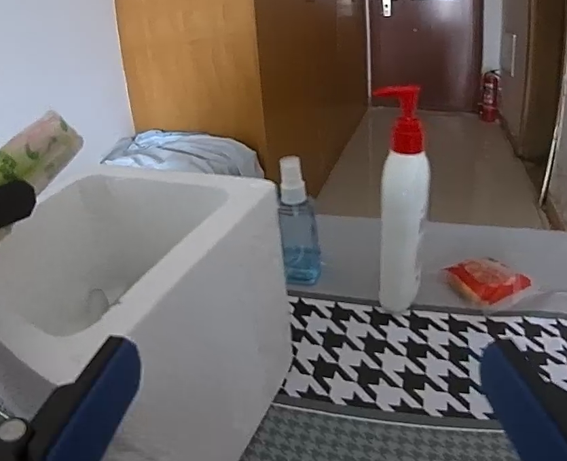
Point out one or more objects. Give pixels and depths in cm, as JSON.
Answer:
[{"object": "red packet", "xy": [487, 280], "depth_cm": 35.7}, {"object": "pack", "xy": [27, 158], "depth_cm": 16.9}, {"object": "white pump bottle", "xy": [404, 223], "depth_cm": 32.4}, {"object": "foam box", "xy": [200, 372], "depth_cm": 19.9}, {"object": "blue spray bottle", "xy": [299, 229], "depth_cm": 40.0}]

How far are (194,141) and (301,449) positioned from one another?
52.87 inches

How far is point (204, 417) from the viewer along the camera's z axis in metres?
0.207

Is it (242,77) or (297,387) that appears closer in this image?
(297,387)

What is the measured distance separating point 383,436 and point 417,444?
26mm

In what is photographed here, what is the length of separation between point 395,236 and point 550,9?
254.9 cm

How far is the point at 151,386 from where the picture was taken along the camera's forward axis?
0.534ft

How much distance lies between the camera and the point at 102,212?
0.309m

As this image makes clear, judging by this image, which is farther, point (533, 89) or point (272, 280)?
point (533, 89)

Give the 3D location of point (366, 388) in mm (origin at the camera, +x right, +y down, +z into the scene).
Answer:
(63, 122, 301)

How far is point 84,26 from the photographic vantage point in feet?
4.053

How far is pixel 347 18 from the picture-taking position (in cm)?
258.3

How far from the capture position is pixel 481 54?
123.44 inches

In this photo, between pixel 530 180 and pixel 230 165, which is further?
pixel 530 180

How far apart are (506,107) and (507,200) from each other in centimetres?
126.9

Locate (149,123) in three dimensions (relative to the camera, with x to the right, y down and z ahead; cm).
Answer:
(-55.0, -42.9, 159.3)

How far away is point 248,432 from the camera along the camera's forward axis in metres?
0.264

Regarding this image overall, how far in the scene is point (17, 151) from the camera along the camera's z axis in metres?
0.165
